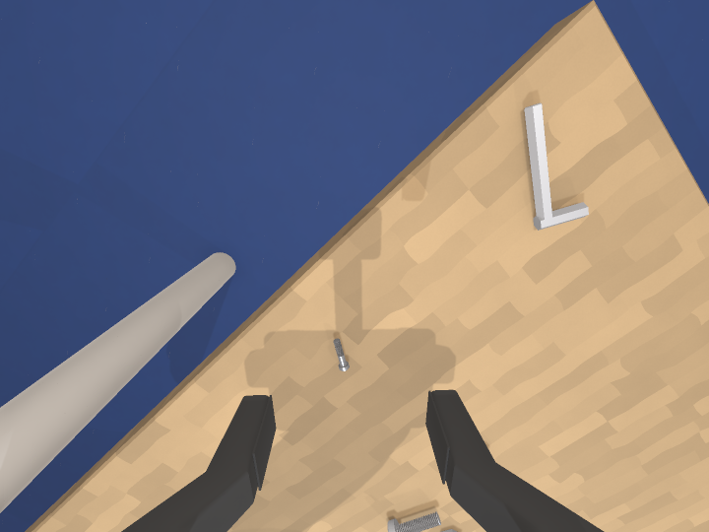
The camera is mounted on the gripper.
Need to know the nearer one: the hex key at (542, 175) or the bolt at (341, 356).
the hex key
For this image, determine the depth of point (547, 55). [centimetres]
around 13.5 cm
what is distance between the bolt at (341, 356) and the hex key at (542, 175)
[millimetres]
around 137 mm
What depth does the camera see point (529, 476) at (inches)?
around 8.6 in
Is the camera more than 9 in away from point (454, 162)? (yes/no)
no
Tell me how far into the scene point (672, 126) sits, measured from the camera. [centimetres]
around 87.8 cm
